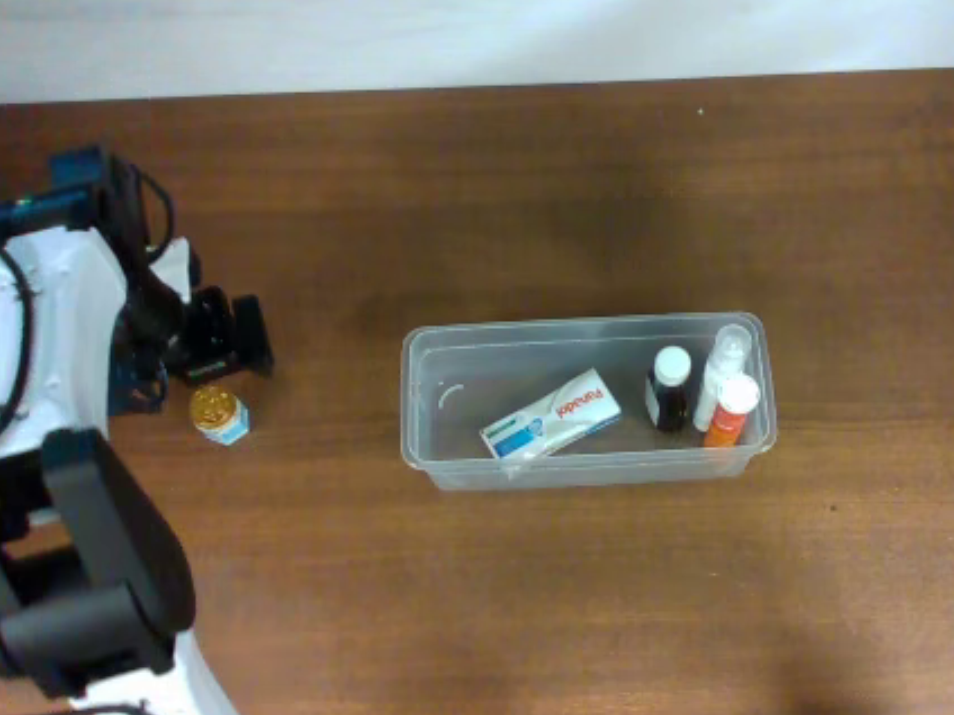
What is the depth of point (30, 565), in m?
0.526
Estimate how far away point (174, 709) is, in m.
0.567
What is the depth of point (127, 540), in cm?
50.0
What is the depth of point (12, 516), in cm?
52.4
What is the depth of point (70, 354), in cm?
54.9
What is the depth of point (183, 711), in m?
0.571
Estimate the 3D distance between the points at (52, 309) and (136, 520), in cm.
14.5
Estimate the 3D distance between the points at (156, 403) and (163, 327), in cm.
15.3
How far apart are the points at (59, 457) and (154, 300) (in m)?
0.264
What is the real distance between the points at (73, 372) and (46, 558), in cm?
9.7
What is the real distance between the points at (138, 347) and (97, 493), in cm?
28.9
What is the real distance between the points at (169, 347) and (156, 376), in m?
0.037
